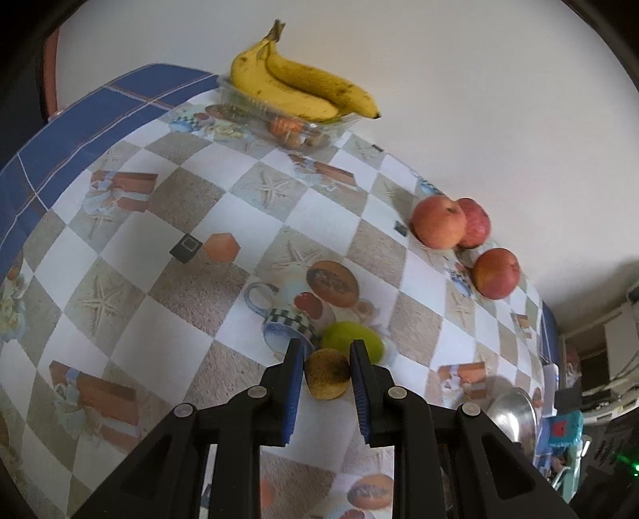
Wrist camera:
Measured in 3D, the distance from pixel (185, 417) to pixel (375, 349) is 15 centimeters.
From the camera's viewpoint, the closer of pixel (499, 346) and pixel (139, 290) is pixel (139, 290).
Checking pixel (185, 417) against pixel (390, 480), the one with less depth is pixel (185, 417).
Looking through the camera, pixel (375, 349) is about 18 centimeters away.
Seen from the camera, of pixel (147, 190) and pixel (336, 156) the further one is pixel (336, 156).
